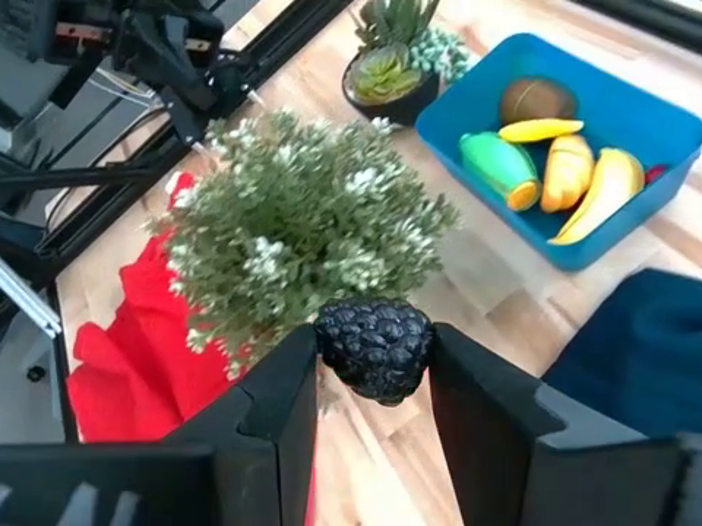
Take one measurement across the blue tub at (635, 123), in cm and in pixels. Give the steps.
Actual size ≈ 19.0 cm
Opposite edges: (481, 61), (650, 213)
Apparent size = √((650 - 481)² + (213 - 61)²) = 227 px
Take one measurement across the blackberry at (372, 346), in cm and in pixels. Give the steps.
Actual size ≈ 2.1 cm
Opposite edges: (370, 397), (375, 299)
Apparent size = √((375 - 370)² + (397 - 299)²) = 98 px
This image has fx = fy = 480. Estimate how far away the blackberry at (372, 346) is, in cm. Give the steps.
Depth = focal length · actual size / apparent size = 480 · 2.1 / 98 = 10.3 cm
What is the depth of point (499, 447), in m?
0.07
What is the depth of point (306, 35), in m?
0.66
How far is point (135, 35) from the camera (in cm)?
42.1
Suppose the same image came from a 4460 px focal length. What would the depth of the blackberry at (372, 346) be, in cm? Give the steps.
Depth = focal length · actual size / apparent size = 4460 · 2.1 / 98 = 95.6 cm
